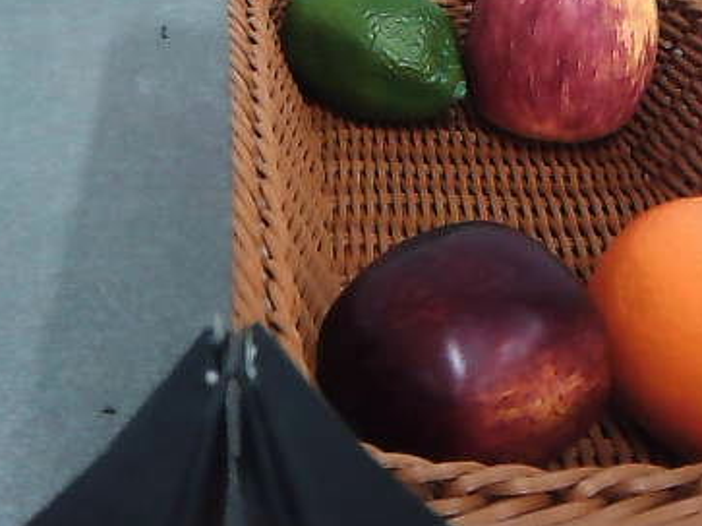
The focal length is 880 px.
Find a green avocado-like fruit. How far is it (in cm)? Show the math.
Pixel: (372, 45)
Edge pixels: (284, 8), (464, 90)
Size in pixels = √((464 - 284)² + (90 - 8)²) = 198 px
Real size ≈ 8.1 cm
Depth = focal length × real size / size in pixels = 880 × 8.1 / 198 = 36.0 cm
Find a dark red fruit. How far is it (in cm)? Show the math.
Pixel: (468, 343)
Edge pixels: (319, 335), (609, 347)
Size in pixels = √((609 - 319)² + (347 - 335)²) = 290 px
Real size ≈ 6.8 cm
Depth = focal length × real size / size in pixels = 880 × 6.8 / 290 = 20.6 cm
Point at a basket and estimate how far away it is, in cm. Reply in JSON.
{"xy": [265, 182], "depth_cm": 24.5}
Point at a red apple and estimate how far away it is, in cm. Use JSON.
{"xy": [563, 49], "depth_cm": 32.5}
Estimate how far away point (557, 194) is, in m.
0.338
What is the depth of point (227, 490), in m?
0.114
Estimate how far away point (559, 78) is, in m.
0.329
